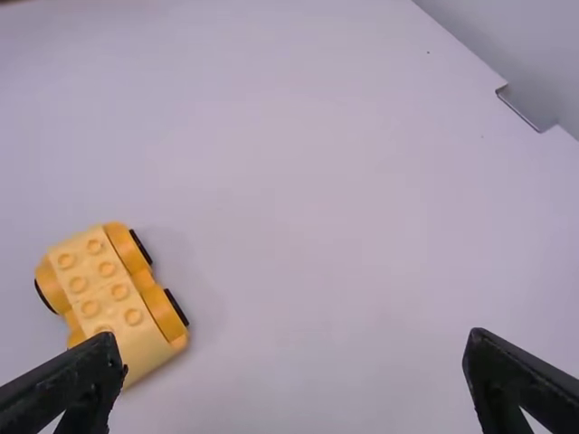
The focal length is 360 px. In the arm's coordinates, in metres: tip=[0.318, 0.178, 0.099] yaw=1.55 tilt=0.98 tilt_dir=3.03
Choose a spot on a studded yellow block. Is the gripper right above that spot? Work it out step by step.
Studded yellow block: pixel (95, 280)
Where the gripper would land: (264, 390)
Gap right in the picture: about -0.095 m
Gap up in the picture: about 0.050 m
Picture right, in the arm's axes = (cos(yaw), sin(yaw)) = (cos(1.55), sin(1.55)) = (0.021, 1.000)
Picture up, in the arm's axes = (-sin(yaw), cos(yaw)) = (-1.000, 0.021)
Move = gap right * picture right + gap up * picture up = -0.095 * (0.021, 1.000) + 0.050 * (-1.000, 0.021) = (-0.052, -0.094) m
Goal = tip + move = (0.318, 0.178) + (-0.052, -0.094) = (0.266, 0.084) m
Length of the move = sqrt((-0.052)^2 + (-0.094)^2) = 0.107 m
Lined up (within 0.02 m)? 0.107 >= 0.02, so no
